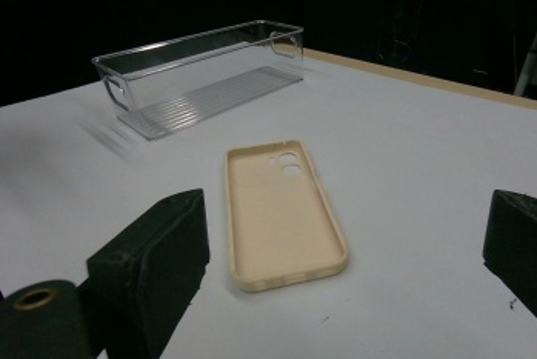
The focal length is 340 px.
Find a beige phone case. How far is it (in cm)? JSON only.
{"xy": [280, 213], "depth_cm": 27.2}
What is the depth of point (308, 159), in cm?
32.3
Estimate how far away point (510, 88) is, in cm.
178.2
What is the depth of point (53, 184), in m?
0.312
